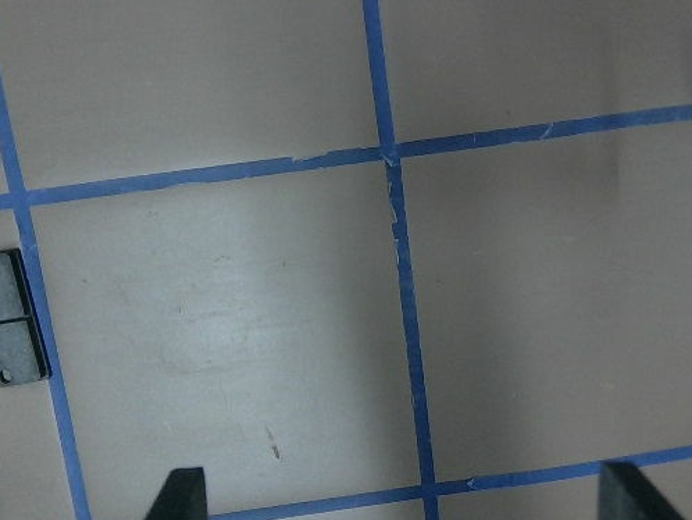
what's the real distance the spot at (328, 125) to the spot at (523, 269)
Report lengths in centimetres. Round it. 16 cm
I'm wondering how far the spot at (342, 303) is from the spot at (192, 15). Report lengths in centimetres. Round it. 21 cm
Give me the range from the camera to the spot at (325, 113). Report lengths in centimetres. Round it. 41 cm
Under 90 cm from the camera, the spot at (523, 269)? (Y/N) Y
